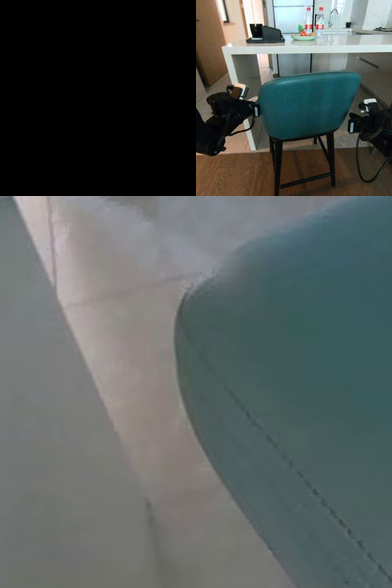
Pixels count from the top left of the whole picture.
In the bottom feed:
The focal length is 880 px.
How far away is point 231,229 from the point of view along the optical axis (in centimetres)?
176.4

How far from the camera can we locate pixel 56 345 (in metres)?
0.910

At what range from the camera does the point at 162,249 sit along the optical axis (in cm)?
175.4

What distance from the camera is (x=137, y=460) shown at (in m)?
1.253

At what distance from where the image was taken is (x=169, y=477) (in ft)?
3.961
